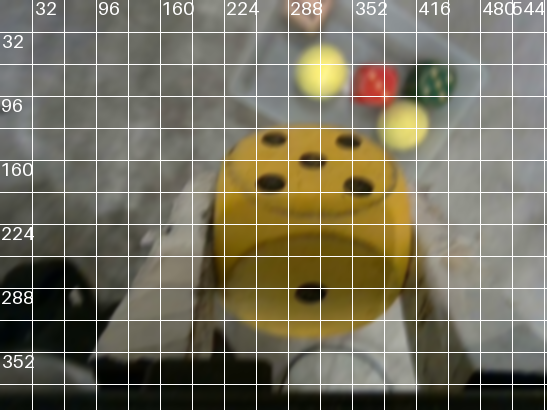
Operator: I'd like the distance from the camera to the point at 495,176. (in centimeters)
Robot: 56.8
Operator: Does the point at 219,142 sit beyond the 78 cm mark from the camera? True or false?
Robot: False.
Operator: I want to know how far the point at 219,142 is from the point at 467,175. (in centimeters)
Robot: 38.0
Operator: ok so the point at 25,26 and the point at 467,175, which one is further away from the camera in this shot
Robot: point at 467,175
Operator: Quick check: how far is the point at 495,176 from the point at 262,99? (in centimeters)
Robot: 38.0
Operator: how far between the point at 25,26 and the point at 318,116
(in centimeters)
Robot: 39.8
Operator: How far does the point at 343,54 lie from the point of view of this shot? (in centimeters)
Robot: 49.1
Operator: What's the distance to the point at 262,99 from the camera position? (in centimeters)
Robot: 50.5
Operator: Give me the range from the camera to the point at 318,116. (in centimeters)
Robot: 51.9
